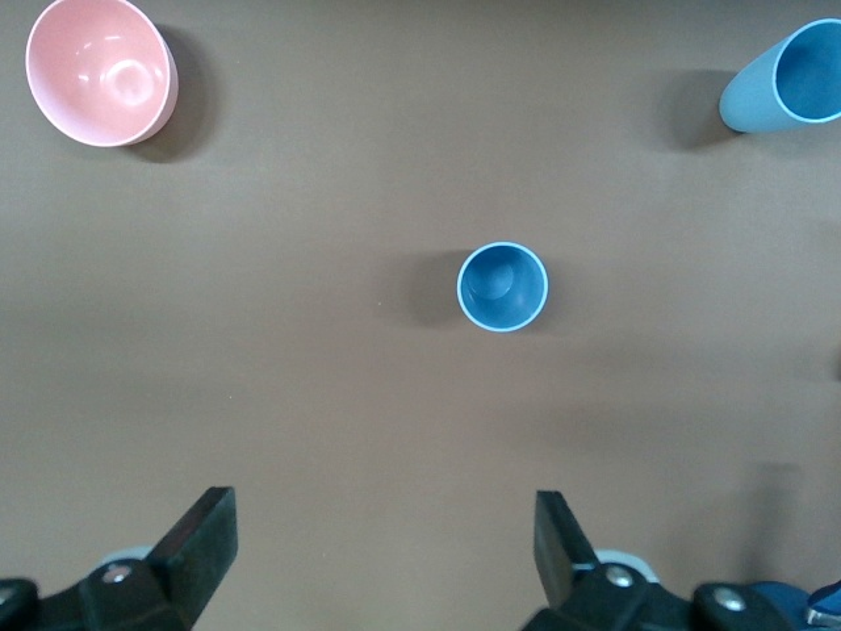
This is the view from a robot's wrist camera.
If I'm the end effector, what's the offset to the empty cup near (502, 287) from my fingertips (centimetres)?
9.8 right, 4.8 up, 38.6 forward
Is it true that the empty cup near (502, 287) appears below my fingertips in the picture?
no
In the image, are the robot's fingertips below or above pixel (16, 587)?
above
